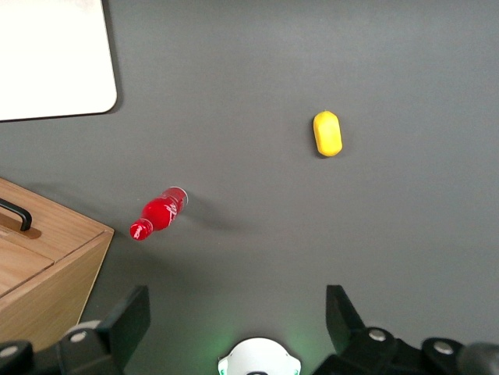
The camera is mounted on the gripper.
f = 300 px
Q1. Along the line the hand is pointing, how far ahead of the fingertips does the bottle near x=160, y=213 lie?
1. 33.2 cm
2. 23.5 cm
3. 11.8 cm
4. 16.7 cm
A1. 1

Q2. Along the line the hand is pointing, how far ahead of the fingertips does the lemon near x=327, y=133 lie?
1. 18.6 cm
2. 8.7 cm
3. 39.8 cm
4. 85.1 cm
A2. 3

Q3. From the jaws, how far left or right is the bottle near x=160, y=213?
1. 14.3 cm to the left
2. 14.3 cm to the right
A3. 1

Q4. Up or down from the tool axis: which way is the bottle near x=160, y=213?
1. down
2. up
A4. 1

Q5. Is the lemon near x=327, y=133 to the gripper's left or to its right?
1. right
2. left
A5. 1

